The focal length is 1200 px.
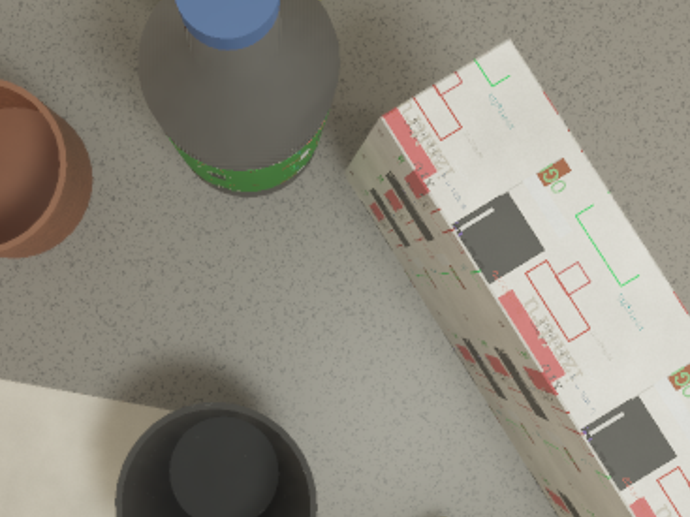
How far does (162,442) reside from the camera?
1.892 ft

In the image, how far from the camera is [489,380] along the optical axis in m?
0.57

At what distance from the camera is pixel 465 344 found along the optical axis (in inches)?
22.63

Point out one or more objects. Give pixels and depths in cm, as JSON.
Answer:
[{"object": "bottle", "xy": [239, 66], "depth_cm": 37.4}, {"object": "box", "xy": [602, 373], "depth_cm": 42.0}]

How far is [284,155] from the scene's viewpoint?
1.511ft

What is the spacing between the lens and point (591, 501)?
1.606ft

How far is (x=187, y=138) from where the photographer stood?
437 mm
